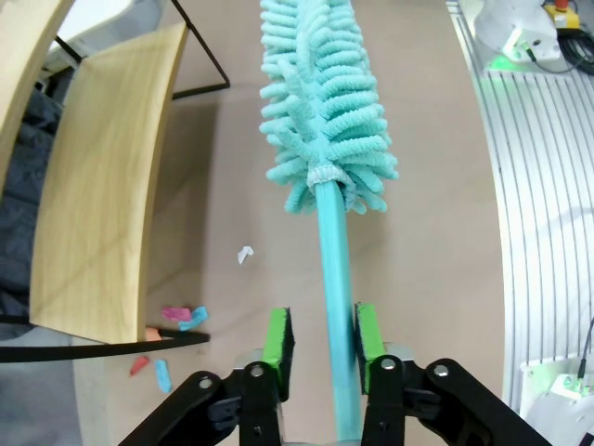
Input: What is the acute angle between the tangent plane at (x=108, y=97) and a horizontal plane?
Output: 0°.
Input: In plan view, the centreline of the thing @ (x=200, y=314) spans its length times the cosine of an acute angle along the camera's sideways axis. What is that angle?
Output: 36°.
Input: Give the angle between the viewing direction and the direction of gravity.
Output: 18°.
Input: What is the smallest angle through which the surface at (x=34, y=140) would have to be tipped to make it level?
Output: 84°.
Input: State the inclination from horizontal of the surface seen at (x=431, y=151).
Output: 0°.
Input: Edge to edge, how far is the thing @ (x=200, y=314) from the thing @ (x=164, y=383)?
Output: 6 centimetres.
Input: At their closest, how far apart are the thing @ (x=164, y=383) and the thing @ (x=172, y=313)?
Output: 6 centimetres.
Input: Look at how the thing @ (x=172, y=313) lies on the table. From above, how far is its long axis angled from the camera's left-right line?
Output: 3°.
